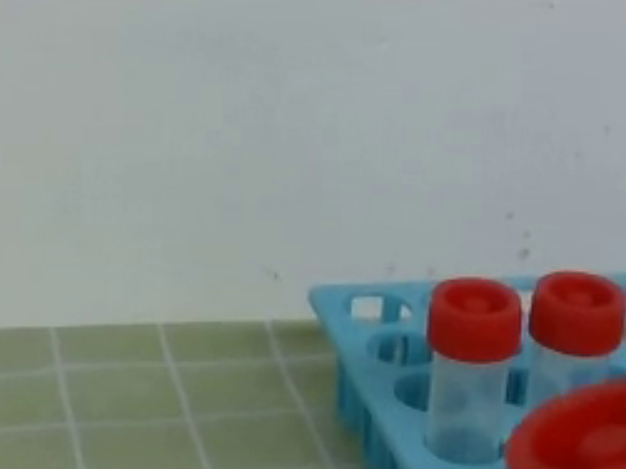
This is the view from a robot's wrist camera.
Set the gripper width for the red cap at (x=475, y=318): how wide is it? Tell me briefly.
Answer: That'd be about 29 millimeters.
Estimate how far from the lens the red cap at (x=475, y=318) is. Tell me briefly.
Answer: It's 493 millimeters away.
